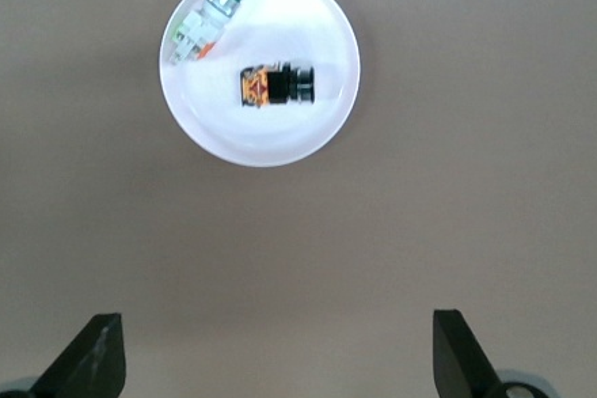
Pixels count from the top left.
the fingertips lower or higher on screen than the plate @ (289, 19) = lower
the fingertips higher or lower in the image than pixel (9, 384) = higher
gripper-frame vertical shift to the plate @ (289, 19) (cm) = up 12.3
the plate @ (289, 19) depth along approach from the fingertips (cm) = 33.9
